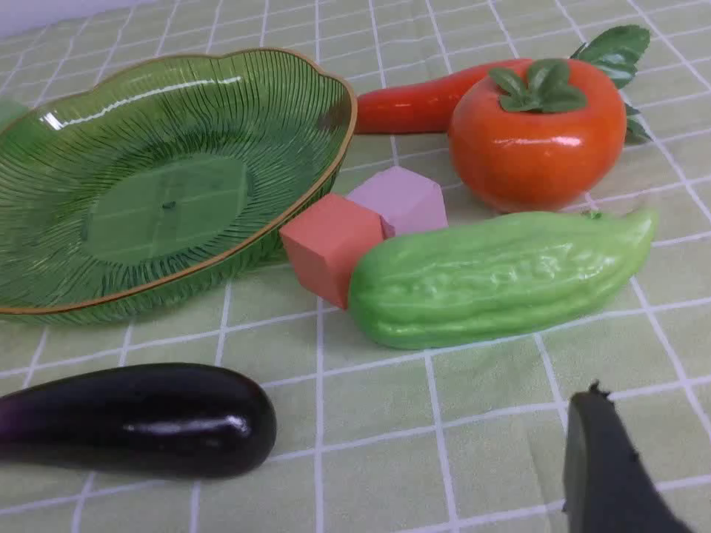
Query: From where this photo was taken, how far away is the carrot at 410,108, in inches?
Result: 15.9 in.
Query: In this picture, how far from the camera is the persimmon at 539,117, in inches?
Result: 11.9 in.
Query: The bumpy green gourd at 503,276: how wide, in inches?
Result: 1.9 in.
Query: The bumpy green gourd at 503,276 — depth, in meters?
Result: 0.256 m.
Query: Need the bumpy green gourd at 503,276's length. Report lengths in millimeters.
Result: 121 mm.
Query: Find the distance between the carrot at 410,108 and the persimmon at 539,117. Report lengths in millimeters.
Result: 119 mm.
